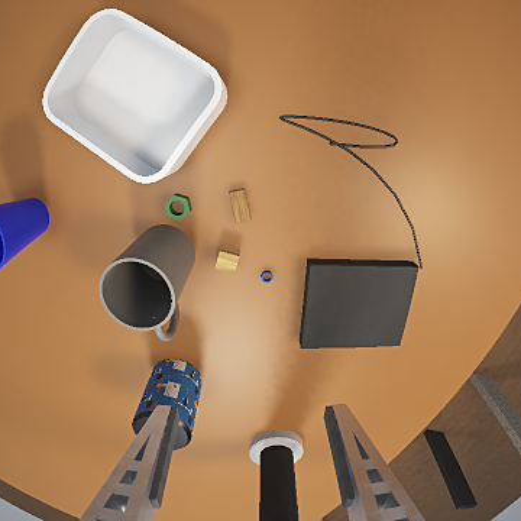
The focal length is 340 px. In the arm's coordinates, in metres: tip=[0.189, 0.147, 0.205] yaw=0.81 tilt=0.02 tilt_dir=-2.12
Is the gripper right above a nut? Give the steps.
Nut: at (172, 212)
Spot straight below the gripper: (254, 207)
Gap right in the picture ≈ -0.091 m
Gap up in the picture ≈ -0.002 m
Picture right, in the arm's axes = (cos(yaw), sin(yaw)) = (cos(0.81), sin(0.81)) = (0.689, 0.724)
Picture up, in the arm's axes = (-sin(yaw), cos(yaw)) = (-0.724, 0.689)
Move = gap right × picture right + gap up × picture up = -0.091 × (0.689, 0.724) + (-0.002) × (-0.724, 0.689) = (-0.061, -0.067) m
Goal = tip + move = (0.189, 0.147) + (-0.061, -0.067) = (0.128, 0.080) m
Distance to move = √((-0.061)² + (-0.067)²) = 0.091 m
Lined up (within 0.02 m)? 0.091 ≥ 0.02, so no
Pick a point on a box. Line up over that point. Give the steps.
Box: at (356, 303)
Spot straight below the gripper: (254, 207)
Gap right in the picture ≈ 0.122 m
Gap up in the picture ≈ -0.111 m
Picture right, in the arm's axes = (cos(yaw), sin(yaw)) = (cos(0.81), sin(0.81)) = (0.689, 0.724)
Picture up, in the arm's axes = (-sin(yaw), cos(yaw)) = (-0.724, 0.689)
Move = gap right × picture right + gap up × picture up = 0.122 × (0.689, 0.724) + (-0.111) × (-0.724, 0.689) = (0.164, 0.012) m
Goal = tip + move = (0.189, 0.147) + (0.164, 0.012) = (0.353, 0.159) m
Distance to move = √(0.164² + 0.012²) = 0.164 m
Lined up before the move (within 0.02 m)? 0.164 ≥ 0.02, so no
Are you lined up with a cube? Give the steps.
Cube: at (227, 259)
Spot straight below the gripper: (254, 207)
Gap right in the picture ≈ -0.029 m
Gap up in the picture ≈ -0.054 m
Picture right, in the arm's axes = (cos(yaw), sin(yaw)) = (cos(0.81), sin(0.81)) = (0.689, 0.724)
Picture up, in the arm's axes = (-sin(yaw), cos(yaw)) = (-0.724, 0.689)
Move = gap right × picture right + gap up × picture up = -0.029 × (0.689, 0.724) + (-0.054) × (-0.724, 0.689) = (0.019, -0.058) m
Goal = tip + move = (0.189, 0.147) + (0.019, -0.058) = (0.208, 0.089) m
Distance to move = √(0.019² + (-0.058)²) = 0.061 m
Lined up (within 0.02 m)? 0.061 ≥ 0.02, so no
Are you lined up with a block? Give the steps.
Block: at (239, 206)
Spot straight below the gripper: (254, 207)
Gap right in the picture ≈ -0.015 m
Gap up in the picture ≈ 0.003 m
Picture right, in the arm's axes = (cos(yaw), sin(yaw)) = (cos(0.81), sin(0.81)) = (0.689, 0.724)
Picture up, in the arm's axes = (-sin(yaw), cos(yaw)) = (-0.724, 0.689)
Move = gap right × picture right + gap up × picture up = -0.015 × (0.689, 0.724) + 0.003 × (-0.724, 0.689) = (-0.013, -0.009) m
Goal = tip + move = (0.189, 0.147) + (-0.013, -0.009) = (0.176, 0.138) m
Distance to move = √((-0.013)² + (-0.009)²) = 0.016 m
Lined up (within 0.02 m)? 0.016 < 0.02, so yes
